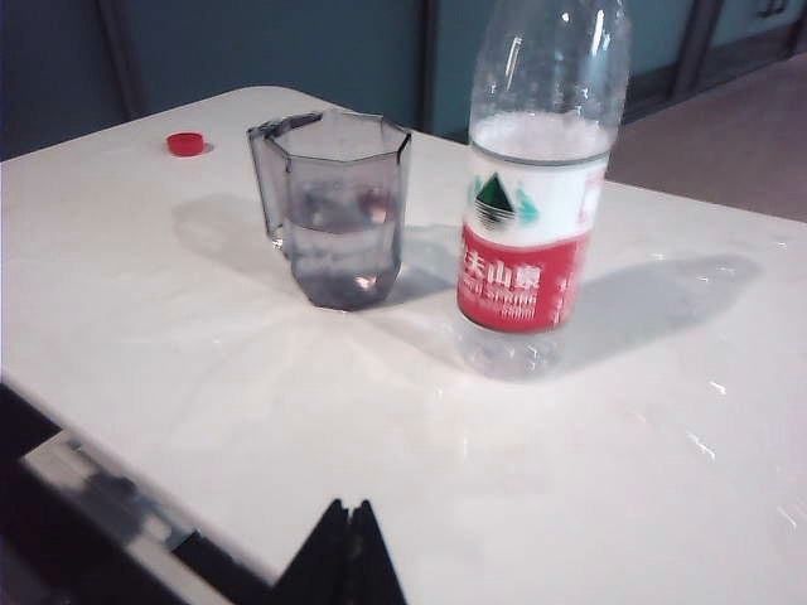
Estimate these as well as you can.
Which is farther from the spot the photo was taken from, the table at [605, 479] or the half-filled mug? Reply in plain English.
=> The half-filled mug.
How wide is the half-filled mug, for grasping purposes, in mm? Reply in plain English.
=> I'd put it at 89 millimeters.
